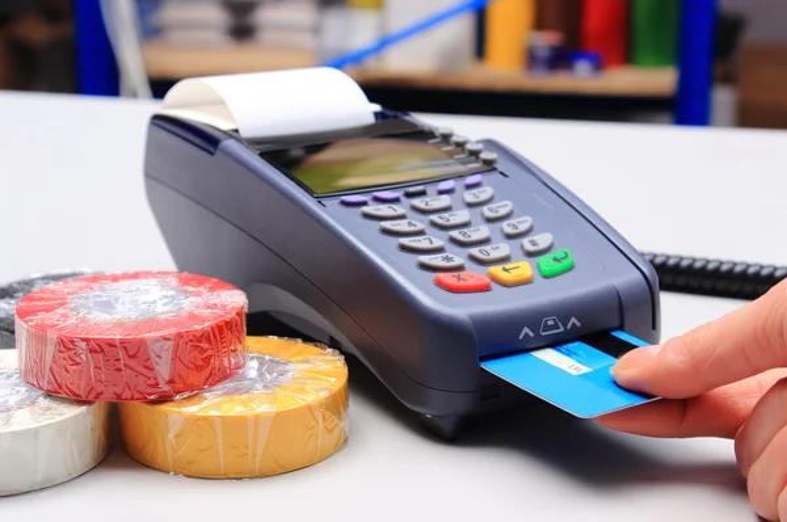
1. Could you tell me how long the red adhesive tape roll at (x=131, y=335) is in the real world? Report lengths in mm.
68 millimeters
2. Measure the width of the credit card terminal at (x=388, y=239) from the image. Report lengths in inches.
3.2 inches
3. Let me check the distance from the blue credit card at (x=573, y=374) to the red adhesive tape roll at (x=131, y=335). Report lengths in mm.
133 millimeters
